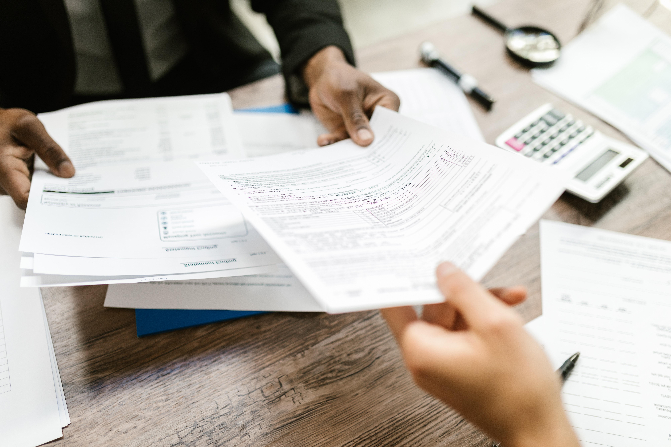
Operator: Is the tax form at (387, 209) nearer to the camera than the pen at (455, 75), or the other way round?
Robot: The tax form
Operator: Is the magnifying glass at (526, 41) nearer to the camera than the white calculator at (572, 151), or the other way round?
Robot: The white calculator
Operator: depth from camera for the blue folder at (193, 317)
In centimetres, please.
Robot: 39.0 cm
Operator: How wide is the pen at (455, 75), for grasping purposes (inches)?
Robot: 0.5 in
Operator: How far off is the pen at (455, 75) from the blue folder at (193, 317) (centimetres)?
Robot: 42.9 cm
